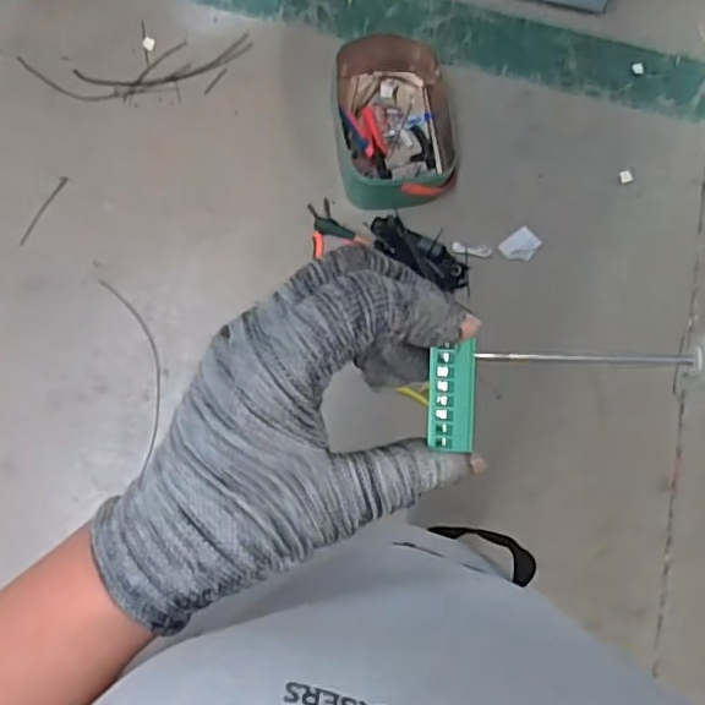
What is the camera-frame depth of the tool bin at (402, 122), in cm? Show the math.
Opposite edges: (394, 34), (394, 210)
Real size across the view ≈ 35.0 cm
Size in pixels = 210 - 34 = 176 px
Focal length ≈ 720 px
Distance from the camera = focal length × real size / size in pixels = 720 × 35.0 / 176 = 143.2 cm
